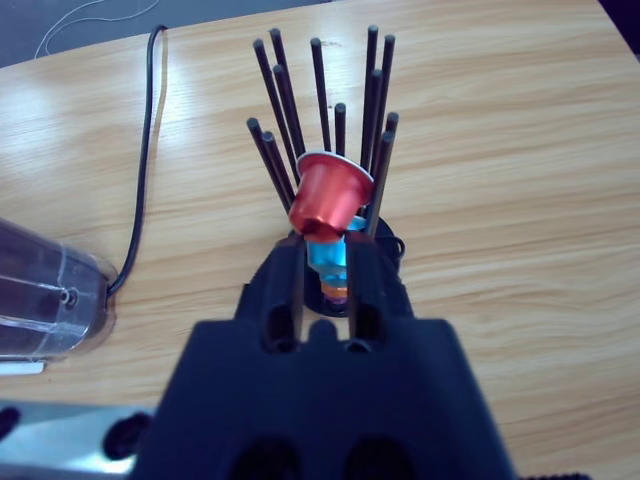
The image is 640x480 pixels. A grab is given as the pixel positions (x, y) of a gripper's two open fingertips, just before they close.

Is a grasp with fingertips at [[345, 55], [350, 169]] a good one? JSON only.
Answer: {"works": false, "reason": "blocked"}

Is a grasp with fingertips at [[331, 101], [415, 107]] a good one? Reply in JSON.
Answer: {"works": true}

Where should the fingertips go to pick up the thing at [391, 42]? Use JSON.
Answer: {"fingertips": [[339, 107], [408, 104]]}

